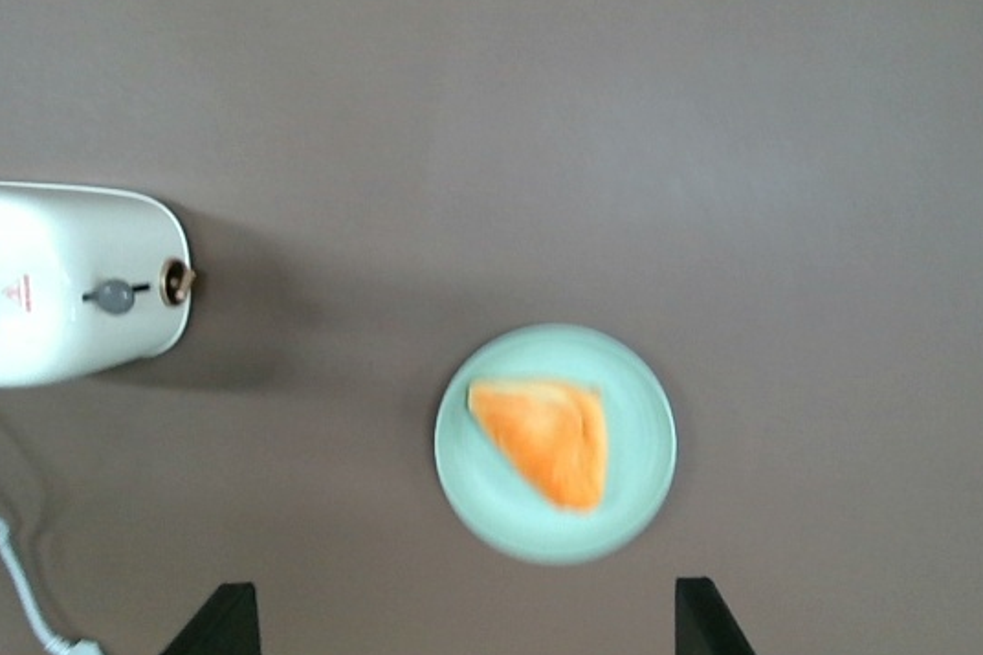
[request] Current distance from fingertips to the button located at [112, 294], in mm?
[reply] The gap is 400 millimeters.
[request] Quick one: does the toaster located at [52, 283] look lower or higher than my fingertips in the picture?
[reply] The toaster located at [52, 283] is higher in the picture.
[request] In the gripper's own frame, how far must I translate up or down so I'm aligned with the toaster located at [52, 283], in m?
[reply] The TCP, moving up or down in the tool frame to center on the toaster located at [52, 283], needs to go 0.045 meters up.
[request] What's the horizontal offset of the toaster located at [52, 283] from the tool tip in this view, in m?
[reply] Roughly 0.283 meters left for the toaster located at [52, 283].
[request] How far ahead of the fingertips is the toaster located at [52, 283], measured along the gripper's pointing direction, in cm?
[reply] Approximately 29.0 centimeters.
